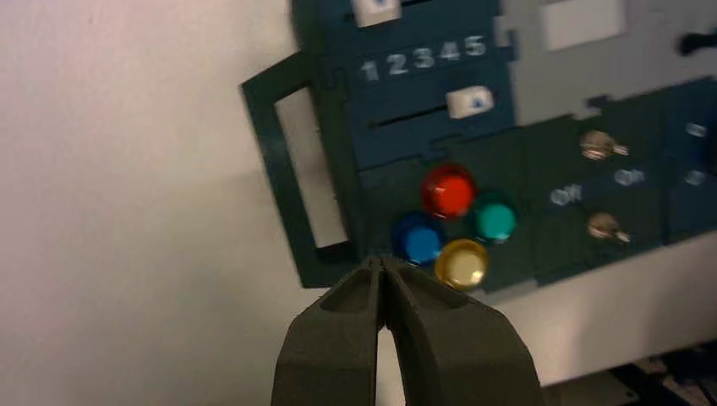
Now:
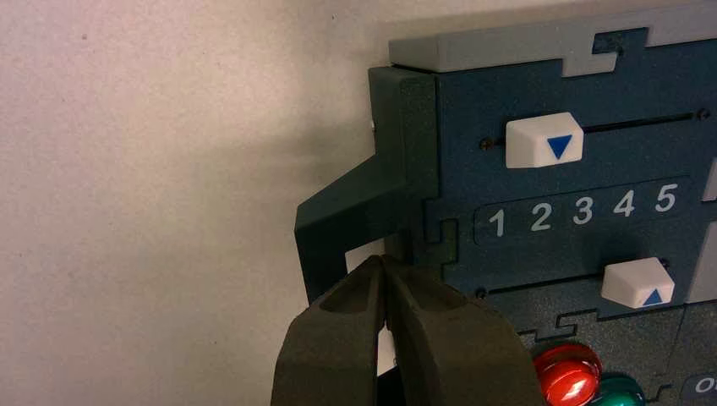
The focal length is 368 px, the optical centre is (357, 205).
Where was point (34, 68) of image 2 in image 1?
[80, 46]
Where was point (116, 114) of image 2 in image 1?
[133, 74]
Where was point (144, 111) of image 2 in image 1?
[152, 71]
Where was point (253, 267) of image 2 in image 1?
[234, 187]
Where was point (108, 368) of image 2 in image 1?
[122, 293]
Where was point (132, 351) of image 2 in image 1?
[142, 274]
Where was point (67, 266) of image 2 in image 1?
[93, 197]
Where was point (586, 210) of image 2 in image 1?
[424, 57]
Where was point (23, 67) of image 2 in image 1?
[73, 46]
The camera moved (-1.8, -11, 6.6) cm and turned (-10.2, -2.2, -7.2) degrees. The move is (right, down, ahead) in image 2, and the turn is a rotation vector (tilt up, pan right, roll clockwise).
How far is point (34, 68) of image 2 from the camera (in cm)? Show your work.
Match in image 1: (80, 46)
Lens distortion: small
Corrected for the turn = (80, 46) rotated by (10.2, 2.2, 7.2) degrees = (101, -70)
Shift in y = -70 - 68 = -138 px
Pixels from centre = -70 - 205 = -275 px
Depth = (focal length * move down - pixels from centre * move ahead) / shift = (368 * (-11) - (-275) * 6.6) / (-138) = (-4048 - (-1815)) / (-138) = -2233 / (-138) = 16.2 cm
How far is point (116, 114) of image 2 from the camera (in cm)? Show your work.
Match in image 1: (133, 74)
Lens distortion: small
Corrected for the turn = (133, 74) rotated by (10.2, 2.2, 7.2) degrees = (156, -31)
Shift in y = -31 - 114 = -145 px
Pixels from centre = -31 - 205 = -236 px
Depth = (focal length * move down - pixels from centre * move ahead) / shift = (368 * (-11) - (-236) * 6.6) / (-145) = (-4048 - (-1557.6)) / (-145) = -2490.4 / (-145) = 17.2 cm
